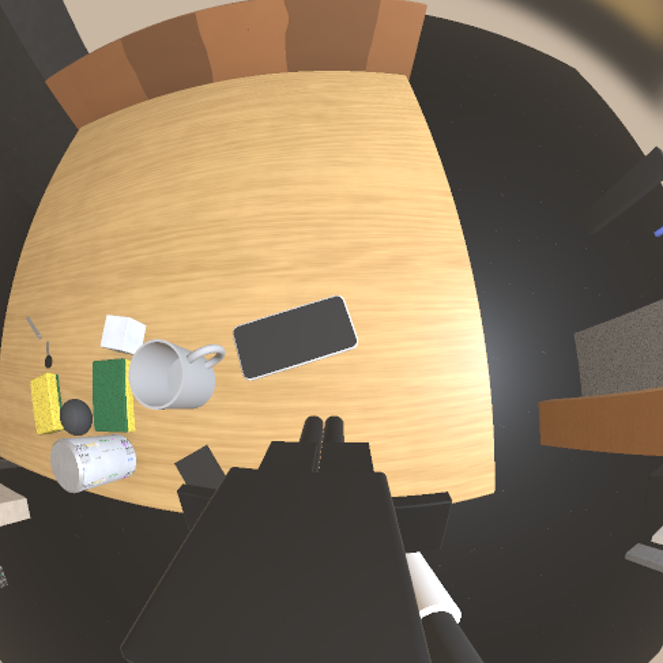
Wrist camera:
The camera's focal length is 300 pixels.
> Give me the depth of the can at column 91, row 460.
A. 37cm B. 11cm C. 24cm D. 16cm
C
> Please report the distance between the lens and the sponge at column 112, row 396.
A. 50cm B. 33cm
B
> How far off is the block at column 123, row 334 from whoever took this picture?
A. 21cm B. 53cm C. 33cm
C
